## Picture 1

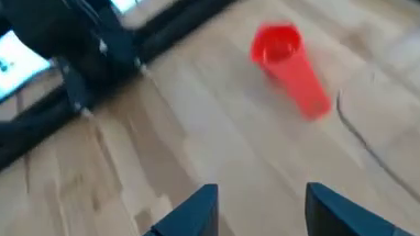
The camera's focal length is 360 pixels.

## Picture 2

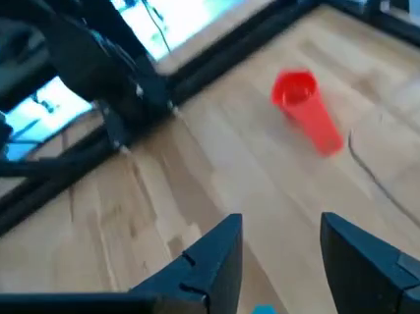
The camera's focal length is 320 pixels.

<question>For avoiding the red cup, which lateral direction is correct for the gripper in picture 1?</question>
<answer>left</answer>
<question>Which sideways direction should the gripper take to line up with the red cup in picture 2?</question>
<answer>right</answer>
